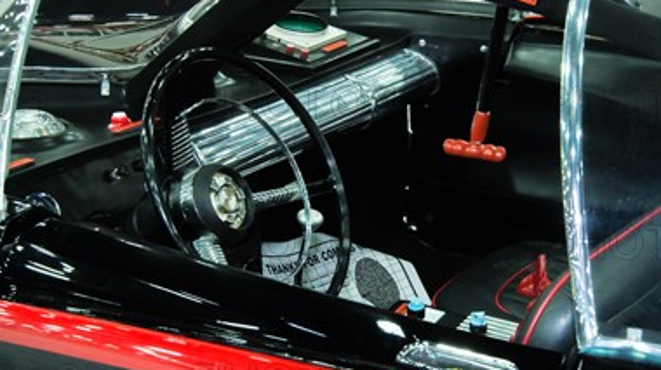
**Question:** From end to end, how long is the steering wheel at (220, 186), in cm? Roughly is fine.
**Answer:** About 40cm

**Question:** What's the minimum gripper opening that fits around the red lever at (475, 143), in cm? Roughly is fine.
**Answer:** About 12cm

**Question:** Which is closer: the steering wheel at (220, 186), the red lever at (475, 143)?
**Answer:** The steering wheel

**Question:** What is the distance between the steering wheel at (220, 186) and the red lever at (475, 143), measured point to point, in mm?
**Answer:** About 819mm

